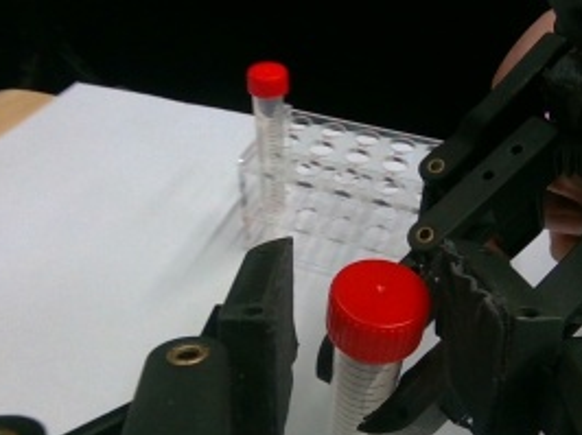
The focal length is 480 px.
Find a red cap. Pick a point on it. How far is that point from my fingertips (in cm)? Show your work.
Where the fingertips would meet: pixel (364, 294), depth ≈ 11.4 cm
Red cap: pixel (379, 296), depth ≈ 9.8 cm
Forward = object depth − fingertip depth = 9.8 − 11.4 = -1.6 cm
Right of the fingertips ≈ 0.2 cm
Down from the fingertips ≈ -0.1 cm
Total distance = √(forward² + right² + down²) = √((-1.6)² + 0.2² + (-0.1)²) = 1.6 cm
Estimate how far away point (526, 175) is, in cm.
13.7
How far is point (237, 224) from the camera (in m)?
0.354
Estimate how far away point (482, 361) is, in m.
0.077
